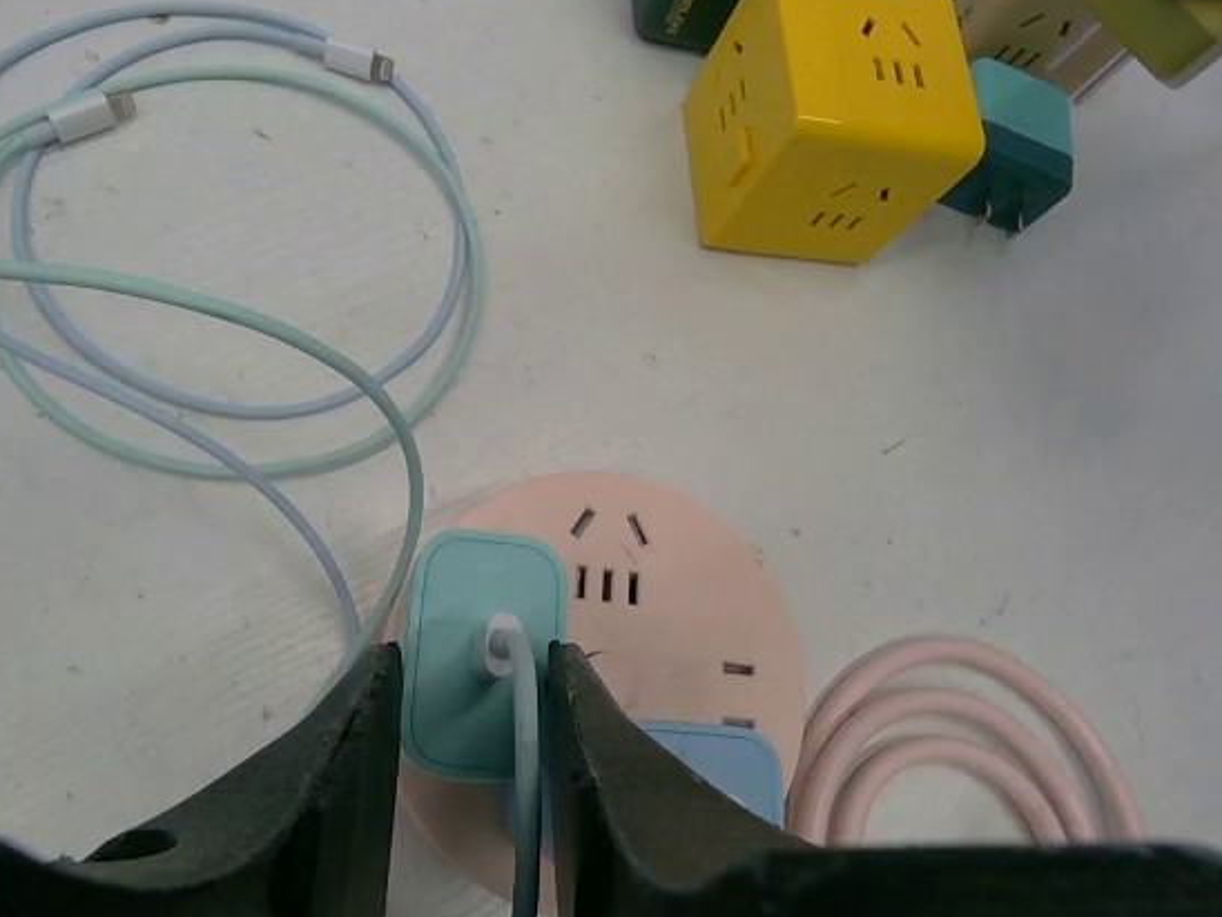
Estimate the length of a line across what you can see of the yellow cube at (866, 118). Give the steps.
Actual span ~ 8.4 cm
Opposite edges: (685, 118), (977, 118)
Apparent span = 977 - 685 = 292 px
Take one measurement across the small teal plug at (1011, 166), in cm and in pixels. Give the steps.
Actual span ~ 4.9 cm
Opposite edges: (998, 225), (1032, 77)
Apparent span = sqrt((1032 - 998)**2 + (225 - 77)**2) = 152 px
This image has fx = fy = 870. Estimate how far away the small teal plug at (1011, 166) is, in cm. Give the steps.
Depth = focal length * actual span / apparent span = 870 * 4.9 / 152 = 28.0 cm
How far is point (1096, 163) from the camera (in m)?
0.33
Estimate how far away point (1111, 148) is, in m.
0.34
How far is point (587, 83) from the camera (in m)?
0.28
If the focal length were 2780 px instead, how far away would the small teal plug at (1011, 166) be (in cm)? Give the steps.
Depth = focal length * actual span / apparent span = 2780 * 4.9 / 152 = 89.6 cm
